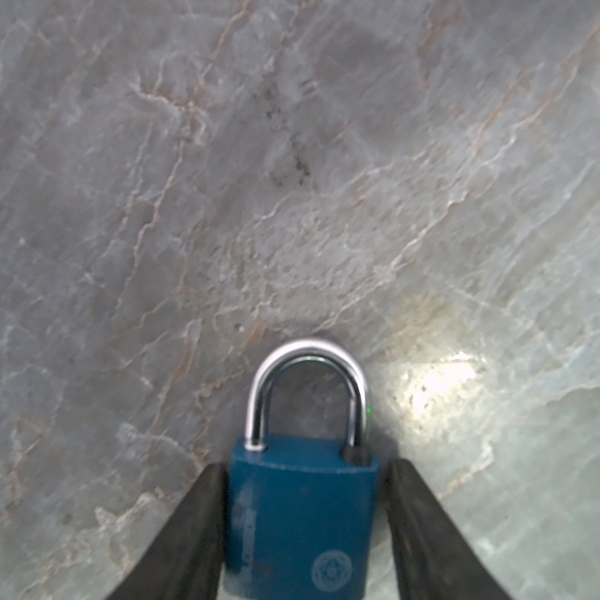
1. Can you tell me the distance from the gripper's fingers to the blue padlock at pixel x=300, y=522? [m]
I'd put it at 0.012 m.
